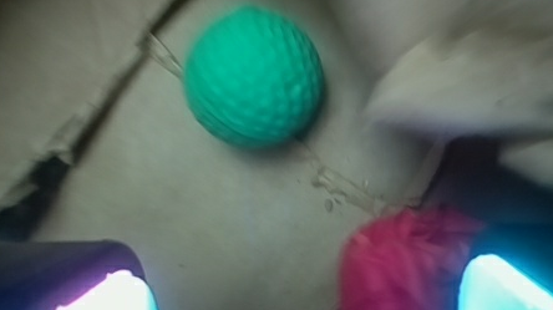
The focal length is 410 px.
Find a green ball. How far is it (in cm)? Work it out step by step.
Location: (252, 69)
Opposite edges: (192, 48), (317, 111)
Span in pixels = √((317 − 192)² + (111 − 48)²) = 140 px
True span ≈ 3.9 cm
Depth = focal length × true span / span in pixels = 410 × 3.9 / 140 = 11.4 cm
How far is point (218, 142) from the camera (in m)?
0.143
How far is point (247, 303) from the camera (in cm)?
13.6
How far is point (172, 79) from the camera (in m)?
0.148
